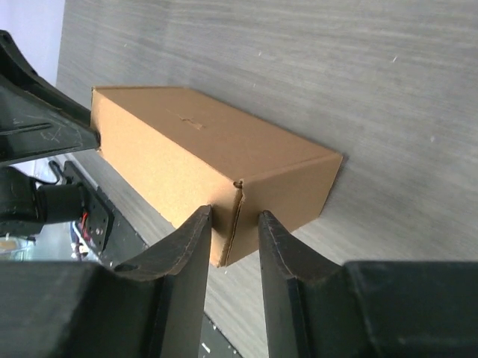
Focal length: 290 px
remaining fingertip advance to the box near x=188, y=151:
2.6 centimetres
